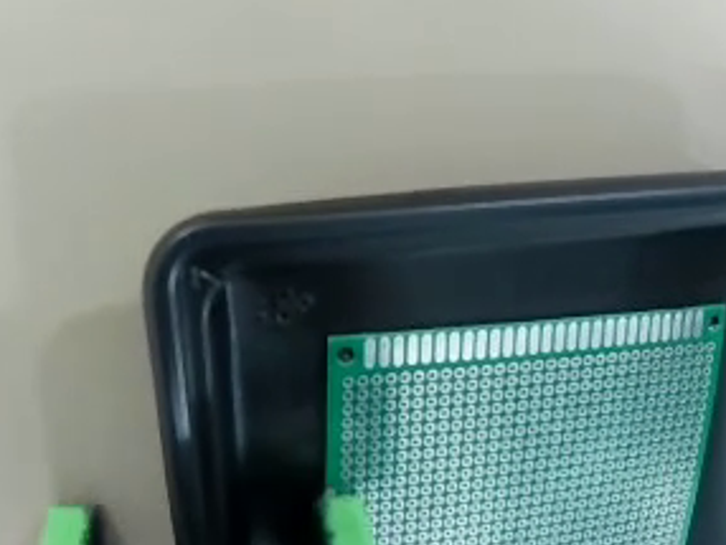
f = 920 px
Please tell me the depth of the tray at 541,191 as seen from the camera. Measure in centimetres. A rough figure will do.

12

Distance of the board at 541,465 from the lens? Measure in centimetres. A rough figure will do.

17

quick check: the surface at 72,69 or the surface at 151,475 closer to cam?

surface at 72,69

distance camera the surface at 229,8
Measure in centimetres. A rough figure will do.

13

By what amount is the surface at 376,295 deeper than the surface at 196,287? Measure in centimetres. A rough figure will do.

3

